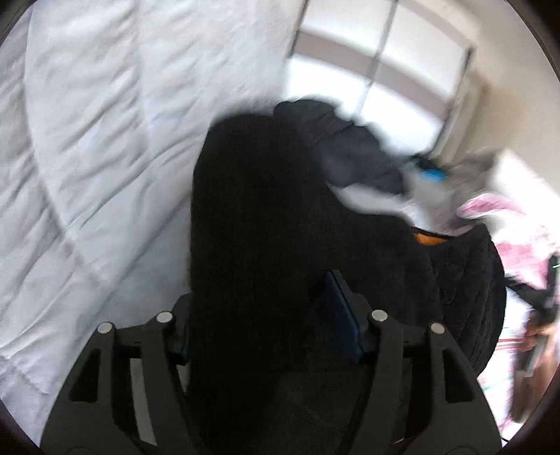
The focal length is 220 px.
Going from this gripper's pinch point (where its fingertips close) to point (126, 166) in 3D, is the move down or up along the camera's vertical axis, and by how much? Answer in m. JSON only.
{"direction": "up", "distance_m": 0.106}

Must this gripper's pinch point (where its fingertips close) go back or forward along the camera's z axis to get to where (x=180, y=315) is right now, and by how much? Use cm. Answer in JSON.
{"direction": "back", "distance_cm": 5.3}

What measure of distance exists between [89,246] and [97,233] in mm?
18

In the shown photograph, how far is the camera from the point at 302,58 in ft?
4.77

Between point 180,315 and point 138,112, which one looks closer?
point 180,315

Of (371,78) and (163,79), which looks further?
(371,78)

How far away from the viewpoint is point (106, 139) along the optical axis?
180mm

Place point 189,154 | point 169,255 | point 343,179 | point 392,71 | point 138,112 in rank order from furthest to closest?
1. point 392,71
2. point 343,179
3. point 189,154
4. point 169,255
5. point 138,112

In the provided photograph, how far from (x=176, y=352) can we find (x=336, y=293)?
0.245 ft

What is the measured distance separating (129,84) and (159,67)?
0.07 metres

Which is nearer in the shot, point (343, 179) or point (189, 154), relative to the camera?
point (189, 154)

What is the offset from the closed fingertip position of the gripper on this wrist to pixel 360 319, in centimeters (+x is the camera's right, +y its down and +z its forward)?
(3.5, 0.4, -5.7)

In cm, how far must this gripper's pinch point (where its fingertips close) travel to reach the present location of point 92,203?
21.1

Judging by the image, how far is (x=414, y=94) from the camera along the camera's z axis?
1327 mm

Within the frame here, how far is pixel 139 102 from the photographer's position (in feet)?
0.70

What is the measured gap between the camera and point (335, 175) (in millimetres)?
594

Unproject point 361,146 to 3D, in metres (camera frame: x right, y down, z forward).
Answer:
(0.270, -0.232, 0.586)

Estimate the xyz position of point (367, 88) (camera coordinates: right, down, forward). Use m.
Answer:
(0.821, -1.153, 1.451)

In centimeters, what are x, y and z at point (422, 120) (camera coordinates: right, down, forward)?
(136.1, -92.4, 142.9)

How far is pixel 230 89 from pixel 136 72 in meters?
0.31

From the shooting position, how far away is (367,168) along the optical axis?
1.980ft

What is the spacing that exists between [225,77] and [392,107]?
170.3cm

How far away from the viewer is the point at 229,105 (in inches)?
18.85

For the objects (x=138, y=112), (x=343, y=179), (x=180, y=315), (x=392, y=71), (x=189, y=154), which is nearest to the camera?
(x=180, y=315)

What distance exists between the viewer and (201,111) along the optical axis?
366 mm

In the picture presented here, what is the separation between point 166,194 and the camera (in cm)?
31.0
